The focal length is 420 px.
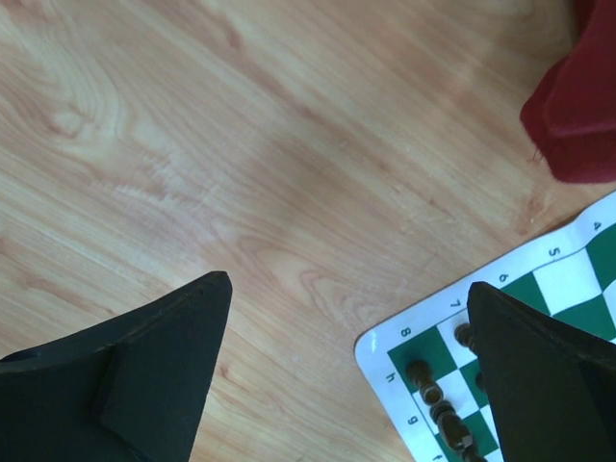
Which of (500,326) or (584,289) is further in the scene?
(584,289)

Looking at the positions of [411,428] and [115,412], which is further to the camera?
[411,428]

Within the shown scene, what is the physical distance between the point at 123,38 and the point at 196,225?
0.11 metres

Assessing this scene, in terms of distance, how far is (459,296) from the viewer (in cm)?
26.4

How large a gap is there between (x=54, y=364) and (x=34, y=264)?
214mm

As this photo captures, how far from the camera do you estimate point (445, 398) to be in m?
0.28

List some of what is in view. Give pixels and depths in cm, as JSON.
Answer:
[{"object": "pale wooden tabletop", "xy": [174, 144], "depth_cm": 24.3}]

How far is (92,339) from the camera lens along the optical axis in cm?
9.1

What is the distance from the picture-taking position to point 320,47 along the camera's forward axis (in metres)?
0.24

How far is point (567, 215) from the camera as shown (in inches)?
10.18

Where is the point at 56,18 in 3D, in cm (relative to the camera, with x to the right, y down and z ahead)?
(-13.0, -11.1, 23.0)

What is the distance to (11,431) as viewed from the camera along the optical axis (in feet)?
0.20

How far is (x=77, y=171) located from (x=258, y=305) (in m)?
0.13

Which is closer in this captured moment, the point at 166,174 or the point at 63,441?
the point at 63,441

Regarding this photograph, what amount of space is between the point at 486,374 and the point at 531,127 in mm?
98

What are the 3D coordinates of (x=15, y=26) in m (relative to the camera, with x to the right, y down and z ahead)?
(-0.150, -0.106, 0.230)

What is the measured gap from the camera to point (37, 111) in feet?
0.78

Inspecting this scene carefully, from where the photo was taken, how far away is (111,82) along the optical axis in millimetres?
236
